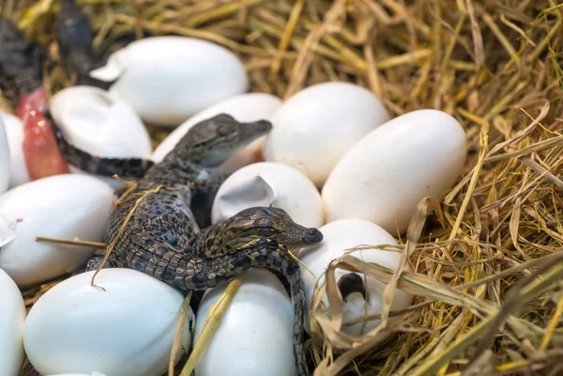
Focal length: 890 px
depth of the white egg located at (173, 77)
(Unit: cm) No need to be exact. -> approx. 44cm
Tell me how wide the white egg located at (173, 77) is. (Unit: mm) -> approx. 44mm
